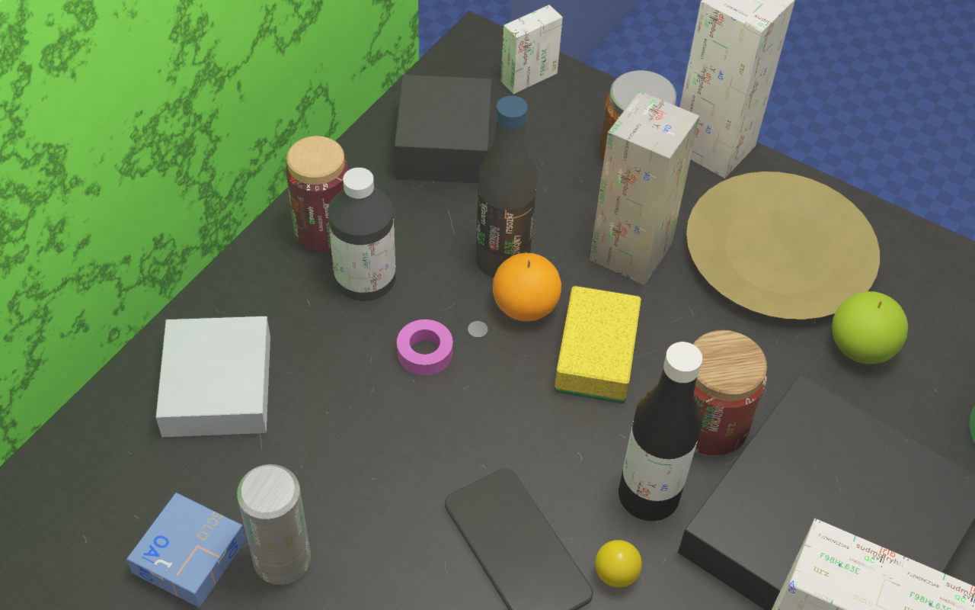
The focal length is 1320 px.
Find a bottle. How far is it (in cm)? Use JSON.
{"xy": [663, 438], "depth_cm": 115.3}
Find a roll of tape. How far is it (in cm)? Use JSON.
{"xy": [420, 360], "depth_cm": 134.8}
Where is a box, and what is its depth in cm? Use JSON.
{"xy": [531, 49], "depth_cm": 157.7}
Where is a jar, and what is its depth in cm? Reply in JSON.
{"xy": [727, 390], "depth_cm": 122.2}
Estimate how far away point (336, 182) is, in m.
1.377
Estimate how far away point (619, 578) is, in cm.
119.4
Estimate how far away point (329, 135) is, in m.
1.732
